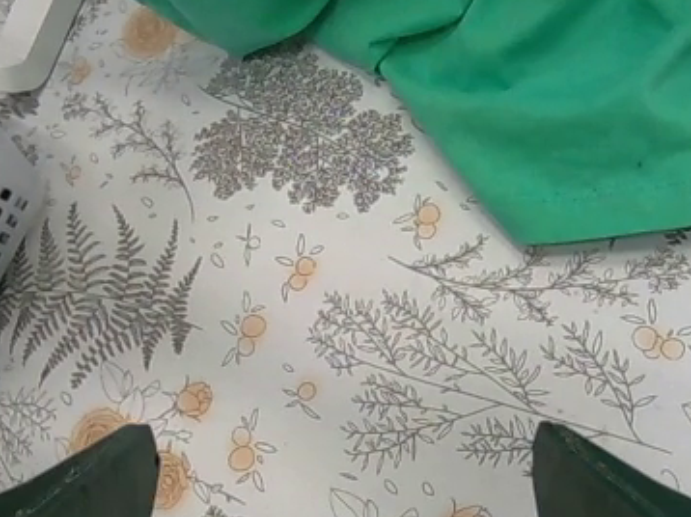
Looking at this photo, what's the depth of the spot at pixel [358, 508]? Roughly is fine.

approx. 30 centimeters

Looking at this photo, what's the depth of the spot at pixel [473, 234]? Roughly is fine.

approx. 32 centimeters

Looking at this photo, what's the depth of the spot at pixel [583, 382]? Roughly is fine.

approx. 28 centimeters

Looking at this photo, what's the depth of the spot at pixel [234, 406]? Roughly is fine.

approx. 34 centimeters

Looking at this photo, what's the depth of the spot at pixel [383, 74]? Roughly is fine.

approx. 36 centimeters

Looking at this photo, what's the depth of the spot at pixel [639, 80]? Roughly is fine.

approx. 28 centimeters

